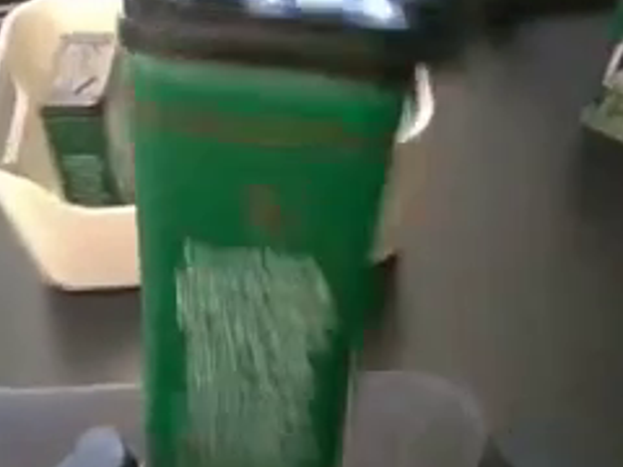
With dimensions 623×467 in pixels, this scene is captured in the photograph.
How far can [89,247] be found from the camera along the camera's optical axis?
38.2 cm

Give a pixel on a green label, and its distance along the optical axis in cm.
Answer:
(258,242), 9.7 cm

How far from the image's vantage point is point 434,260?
0.432m

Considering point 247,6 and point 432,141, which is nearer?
point 247,6

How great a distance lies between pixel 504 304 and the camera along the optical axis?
0.412m

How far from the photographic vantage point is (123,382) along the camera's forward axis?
375 millimetres

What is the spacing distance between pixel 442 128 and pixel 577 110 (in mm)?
78

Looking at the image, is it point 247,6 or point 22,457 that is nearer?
point 247,6

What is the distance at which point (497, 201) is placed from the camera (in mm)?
462

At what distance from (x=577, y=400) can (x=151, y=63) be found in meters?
0.330

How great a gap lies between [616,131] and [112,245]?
11.31 inches

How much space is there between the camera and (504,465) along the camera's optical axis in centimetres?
9.4

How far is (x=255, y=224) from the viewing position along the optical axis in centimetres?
9.6

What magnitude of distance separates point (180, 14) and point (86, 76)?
332 mm

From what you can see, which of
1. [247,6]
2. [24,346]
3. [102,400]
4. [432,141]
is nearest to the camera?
[247,6]

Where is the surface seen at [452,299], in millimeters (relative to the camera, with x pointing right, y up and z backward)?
(67, -33, -413)

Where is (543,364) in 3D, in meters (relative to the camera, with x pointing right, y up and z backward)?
(0.104, -0.060, -0.389)

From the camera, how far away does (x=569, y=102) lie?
1.700 ft
